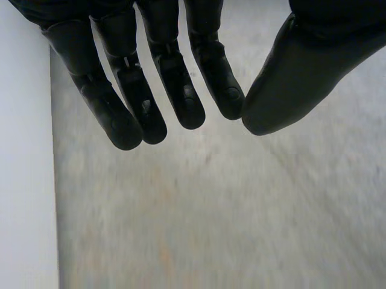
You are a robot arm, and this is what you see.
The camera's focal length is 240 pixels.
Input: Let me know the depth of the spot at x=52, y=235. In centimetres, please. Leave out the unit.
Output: 50.6
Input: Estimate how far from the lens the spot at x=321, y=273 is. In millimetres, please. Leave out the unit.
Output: 447
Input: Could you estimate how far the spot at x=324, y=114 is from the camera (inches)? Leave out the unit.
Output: 26.3
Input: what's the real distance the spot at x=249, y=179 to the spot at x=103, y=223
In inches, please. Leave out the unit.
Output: 13.8
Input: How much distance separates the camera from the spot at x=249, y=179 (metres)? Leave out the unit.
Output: 0.569
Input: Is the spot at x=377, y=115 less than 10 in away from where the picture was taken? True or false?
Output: False
